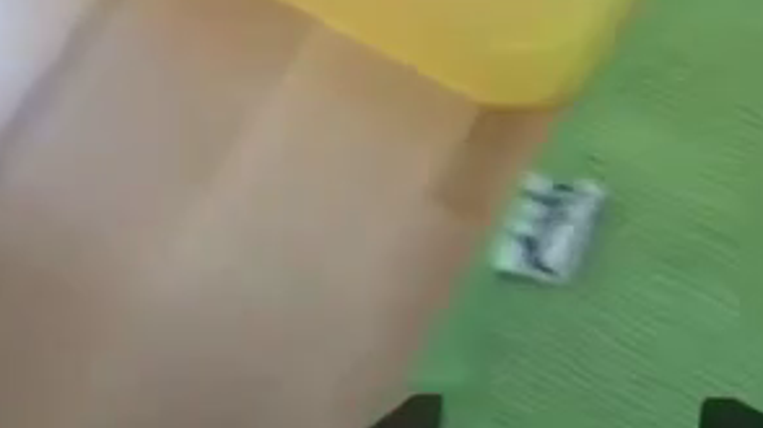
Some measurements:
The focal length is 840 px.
Prompt: The small white tag at pixel column 546, row 224 — how wide is it in reality? Use cm. Leave out the unit.
Response: 1.9

